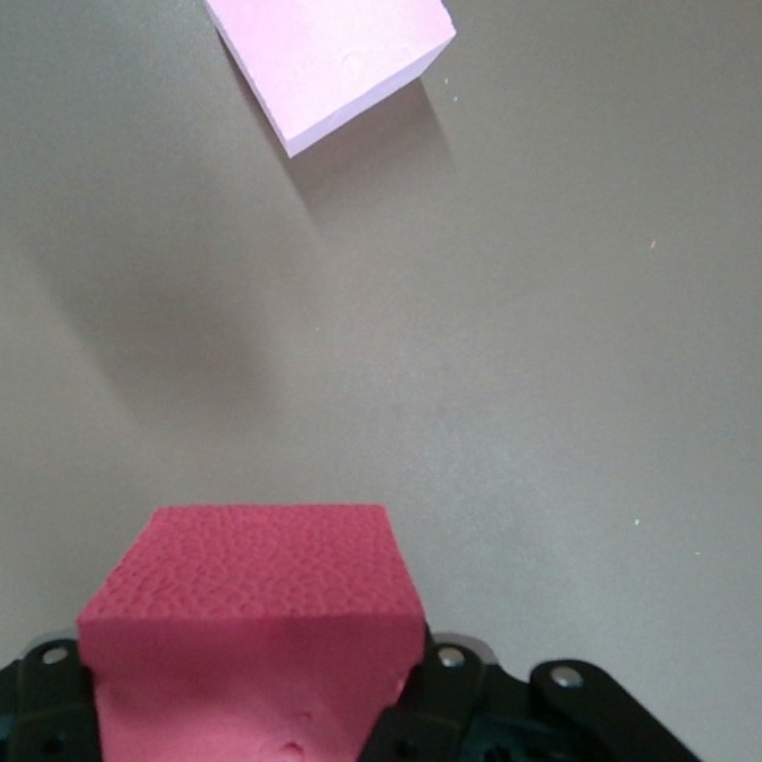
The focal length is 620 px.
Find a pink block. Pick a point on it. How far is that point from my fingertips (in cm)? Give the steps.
Where the fingertips would meet: at (268, 620), depth ≈ 16.4 cm
Pink block: at (254, 634), depth ≈ 10.8 cm
Ahead = object depth - fingertip depth = 10.8 - 16.4 = -5.6 cm
Right of the fingertips ≈ 0.1 cm
Down from the fingertips ≈ -1.9 cm
Distance = √(ahead² + right² + down²) = √((-5.6)² + 0.1² + (-1.9)²) = 5.9 cm
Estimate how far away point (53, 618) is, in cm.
31.0
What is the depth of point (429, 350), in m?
0.276
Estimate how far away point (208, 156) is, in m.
0.254
